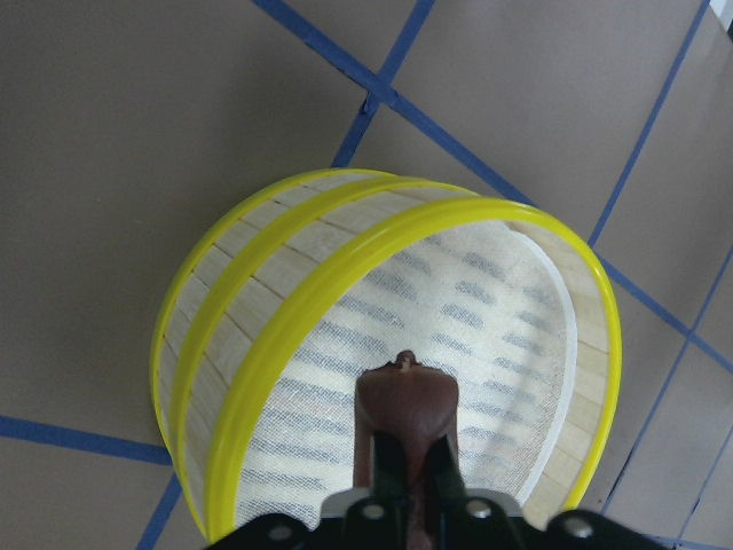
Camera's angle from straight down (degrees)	35°
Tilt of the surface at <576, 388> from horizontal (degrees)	78°
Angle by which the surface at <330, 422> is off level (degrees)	2°
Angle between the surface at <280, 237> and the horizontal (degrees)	87°
